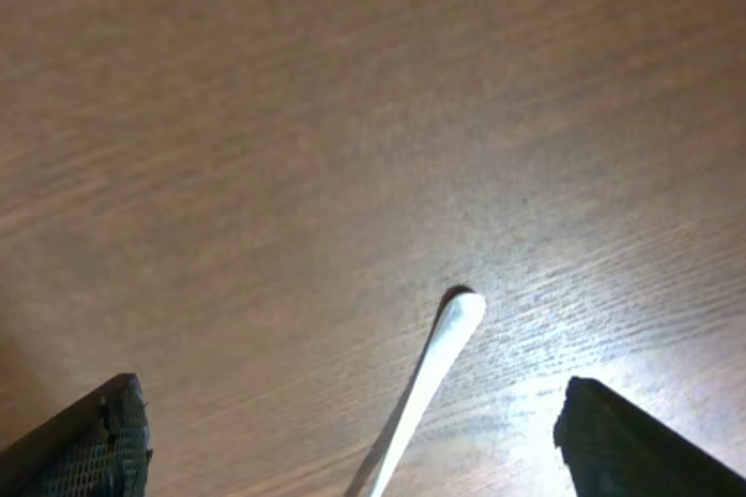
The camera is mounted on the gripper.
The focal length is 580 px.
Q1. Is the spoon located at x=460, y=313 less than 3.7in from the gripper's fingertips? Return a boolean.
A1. False

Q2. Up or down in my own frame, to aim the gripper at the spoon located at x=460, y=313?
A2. Down

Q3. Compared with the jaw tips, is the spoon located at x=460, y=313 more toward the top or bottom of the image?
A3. Top

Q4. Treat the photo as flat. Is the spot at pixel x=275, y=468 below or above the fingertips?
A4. Below

